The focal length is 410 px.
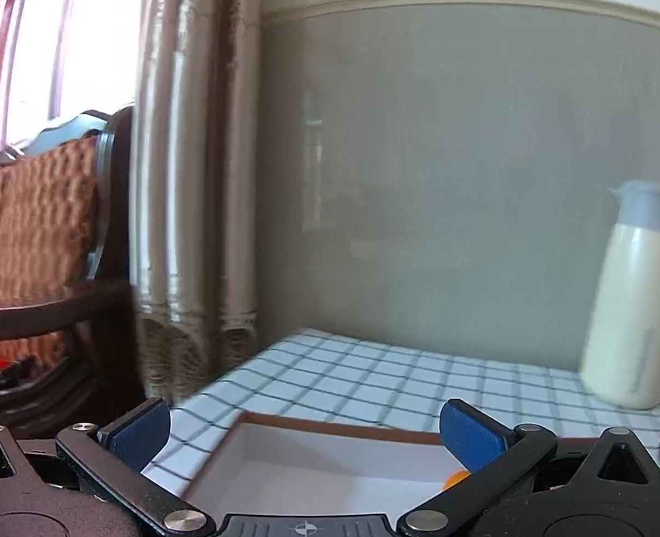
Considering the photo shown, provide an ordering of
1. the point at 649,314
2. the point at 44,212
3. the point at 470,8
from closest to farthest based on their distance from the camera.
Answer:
the point at 649,314 → the point at 470,8 → the point at 44,212

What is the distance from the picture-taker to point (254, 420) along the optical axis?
29.8 centimetres

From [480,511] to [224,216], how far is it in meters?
0.598

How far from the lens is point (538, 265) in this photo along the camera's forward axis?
53.6 centimetres

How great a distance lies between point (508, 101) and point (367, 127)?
21.9 centimetres

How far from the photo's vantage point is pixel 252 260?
0.655 metres

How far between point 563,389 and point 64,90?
153.3cm

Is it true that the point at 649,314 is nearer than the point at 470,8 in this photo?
Yes

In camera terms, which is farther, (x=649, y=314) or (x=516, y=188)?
(x=516, y=188)

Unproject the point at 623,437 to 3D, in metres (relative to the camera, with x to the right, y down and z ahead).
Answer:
(0.074, 0.040, 0.077)

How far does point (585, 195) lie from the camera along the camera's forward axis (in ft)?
1.633

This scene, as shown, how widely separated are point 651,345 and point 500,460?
44.9 centimetres

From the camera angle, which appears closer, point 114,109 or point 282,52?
point 282,52

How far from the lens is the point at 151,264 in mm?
596

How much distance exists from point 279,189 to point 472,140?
0.321 metres

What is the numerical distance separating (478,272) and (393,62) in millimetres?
344

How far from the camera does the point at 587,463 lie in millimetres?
69

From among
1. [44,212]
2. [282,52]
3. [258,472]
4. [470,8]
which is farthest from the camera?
[44,212]

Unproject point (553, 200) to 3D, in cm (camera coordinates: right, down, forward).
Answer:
(31.7, -10.1, 51.9)

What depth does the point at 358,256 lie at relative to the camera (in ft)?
2.104

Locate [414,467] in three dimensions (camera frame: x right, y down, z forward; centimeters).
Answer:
(6.7, 15.0, 28.4)

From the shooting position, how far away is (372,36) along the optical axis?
0.588 m

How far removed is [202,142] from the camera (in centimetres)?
58.1
